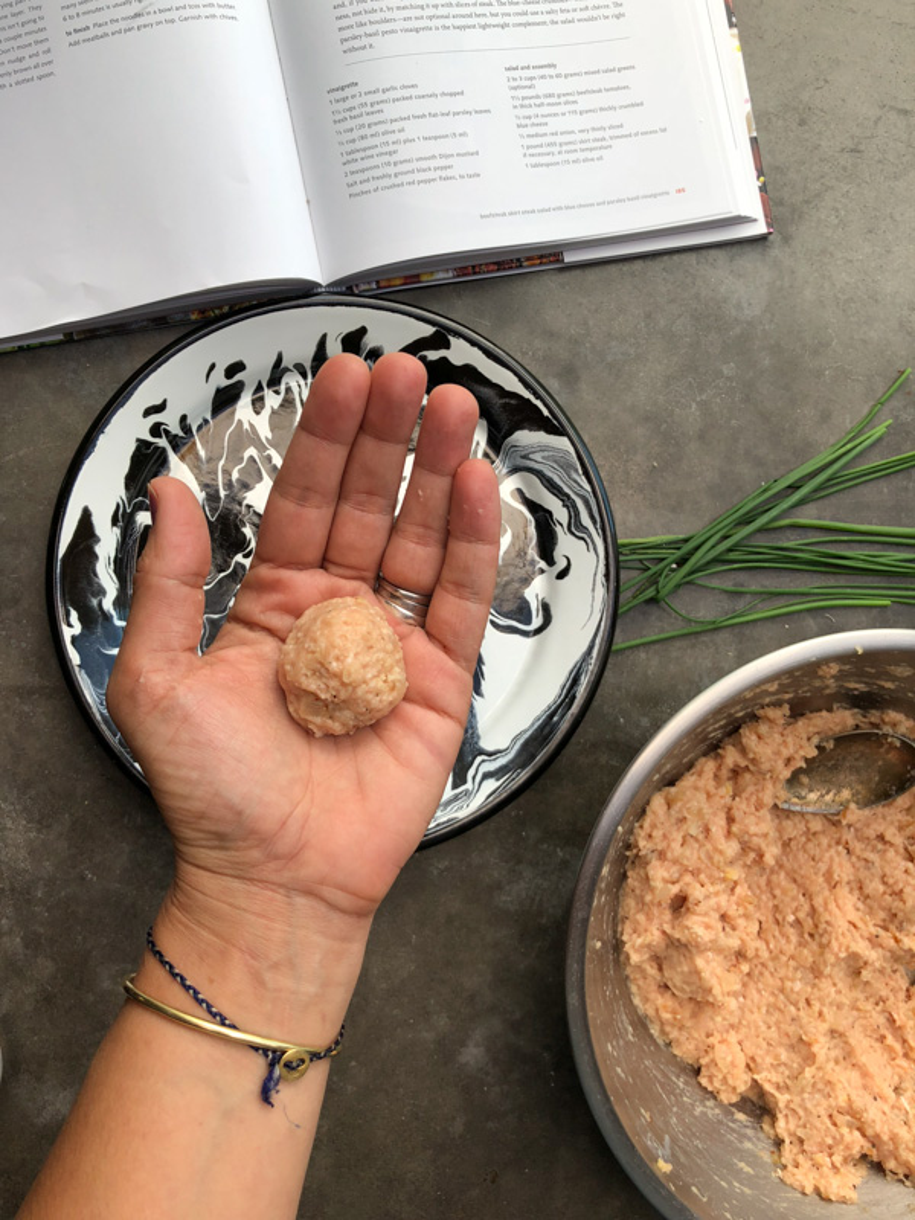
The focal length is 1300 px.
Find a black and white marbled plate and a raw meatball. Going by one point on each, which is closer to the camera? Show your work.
Black and white marbled plate: pixel (237, 467), depth: about 49.6 cm
Raw meatball: pixel (342, 667), depth: about 39.7 cm
Compare the depths: 39.7 < 49.6
Closer: raw meatball
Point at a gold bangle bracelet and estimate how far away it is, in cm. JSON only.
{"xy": [282, 1049], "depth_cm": 39.6}
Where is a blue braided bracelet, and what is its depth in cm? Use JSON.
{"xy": [269, 1054], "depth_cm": 39.4}
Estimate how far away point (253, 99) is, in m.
0.495
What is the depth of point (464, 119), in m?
0.508
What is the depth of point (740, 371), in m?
0.527
